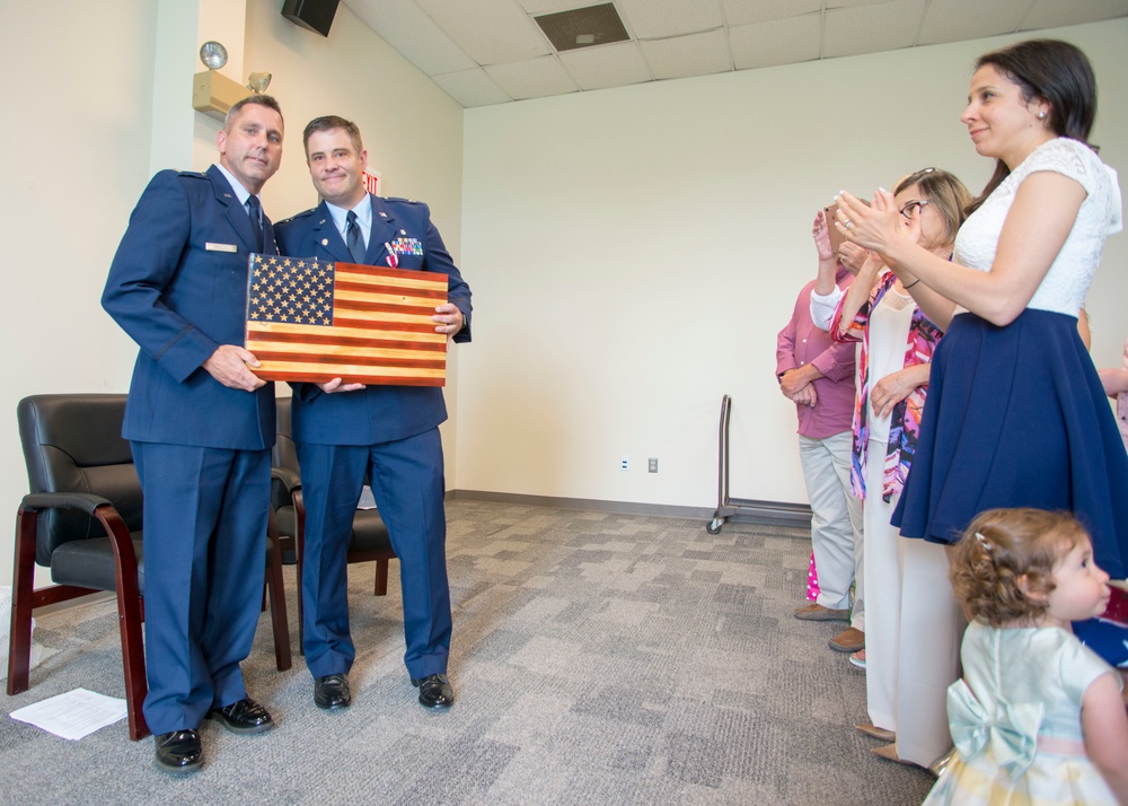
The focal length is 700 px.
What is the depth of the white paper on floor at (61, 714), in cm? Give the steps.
Endpoints: (9, 715), (127, 707)
Actual size ≈ 32.8 cm
Size in the image = sqrt((127 - 9)^2 + (715 - 707)^2) = 118 px
Depth = focal length * actual size / size in the image = 700 * 32.8 / 118 = 194.6 cm
